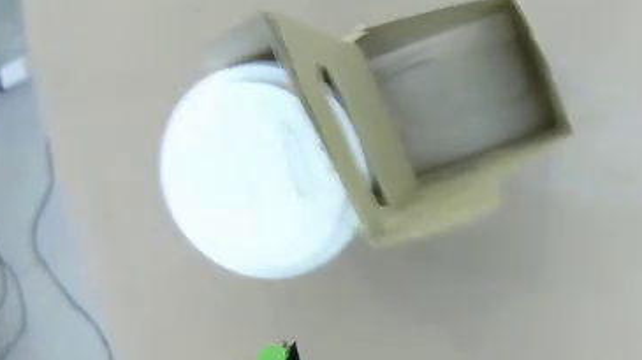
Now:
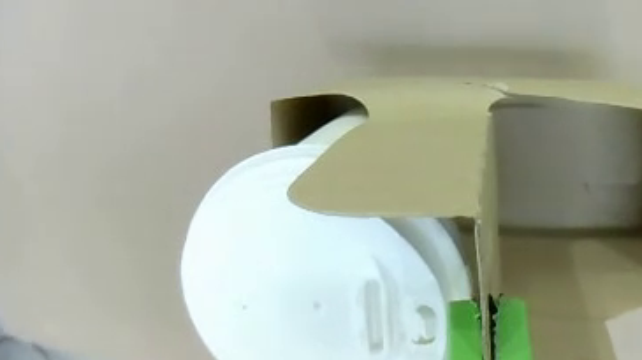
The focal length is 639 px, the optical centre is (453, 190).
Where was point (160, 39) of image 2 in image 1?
[384, 271]
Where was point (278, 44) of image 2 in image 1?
[523, 235]
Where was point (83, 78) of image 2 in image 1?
[298, 339]
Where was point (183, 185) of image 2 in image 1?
out of view
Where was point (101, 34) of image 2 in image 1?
[306, 287]
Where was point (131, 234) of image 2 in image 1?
out of view
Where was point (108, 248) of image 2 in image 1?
out of view
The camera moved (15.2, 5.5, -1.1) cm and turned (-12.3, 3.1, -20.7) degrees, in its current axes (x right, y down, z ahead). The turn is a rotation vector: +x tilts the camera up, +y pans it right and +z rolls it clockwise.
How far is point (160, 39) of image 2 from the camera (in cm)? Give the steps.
Match in image 1: (384, 271)
Lens distortion: too large to triangulate
Estimated depth ≈ 44.2 cm
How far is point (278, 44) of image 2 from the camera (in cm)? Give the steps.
Match in image 1: (523, 235)
Lens distortion: too large to triangulate
Estimated depth ≈ 43.7 cm
